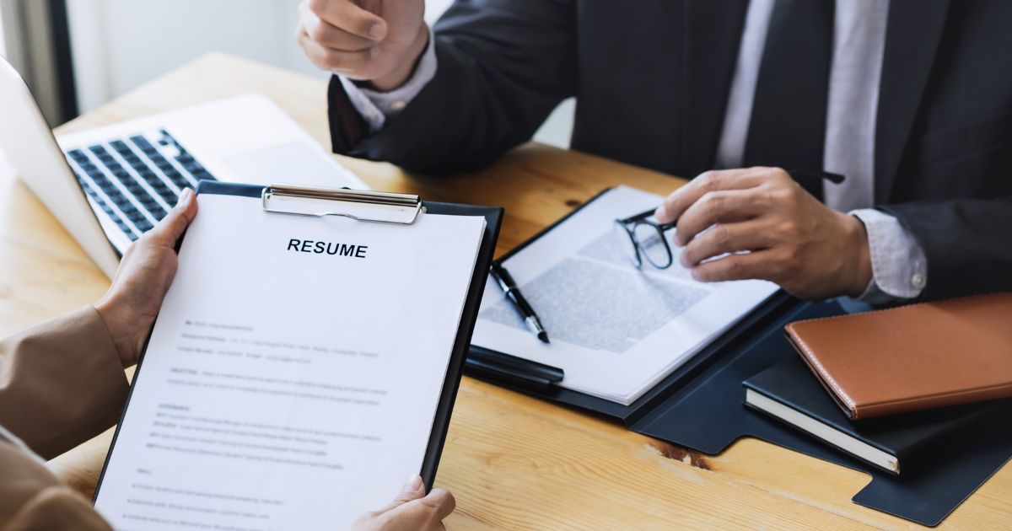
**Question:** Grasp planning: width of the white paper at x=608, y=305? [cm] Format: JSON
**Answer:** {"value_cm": 17.7}

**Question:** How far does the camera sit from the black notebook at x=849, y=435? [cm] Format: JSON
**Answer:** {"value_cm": 104.4}

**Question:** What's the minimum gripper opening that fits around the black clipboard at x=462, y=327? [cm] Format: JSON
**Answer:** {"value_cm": 23.2}

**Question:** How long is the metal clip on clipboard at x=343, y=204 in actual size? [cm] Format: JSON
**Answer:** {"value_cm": 12.2}

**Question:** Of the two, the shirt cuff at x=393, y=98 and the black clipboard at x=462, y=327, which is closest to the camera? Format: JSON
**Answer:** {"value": "black clipboard"}

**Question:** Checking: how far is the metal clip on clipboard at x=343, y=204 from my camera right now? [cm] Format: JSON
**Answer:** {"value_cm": 104.7}

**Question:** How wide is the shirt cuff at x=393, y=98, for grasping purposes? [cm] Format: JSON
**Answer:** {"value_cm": 9.0}

